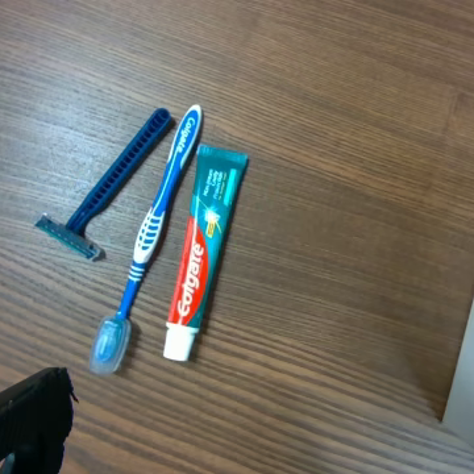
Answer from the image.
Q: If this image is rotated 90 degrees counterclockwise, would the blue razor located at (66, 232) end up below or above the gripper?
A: Below.
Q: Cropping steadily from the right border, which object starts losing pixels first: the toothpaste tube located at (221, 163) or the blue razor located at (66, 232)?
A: The toothpaste tube.
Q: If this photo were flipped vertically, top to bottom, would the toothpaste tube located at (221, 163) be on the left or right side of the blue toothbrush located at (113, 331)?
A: Right.
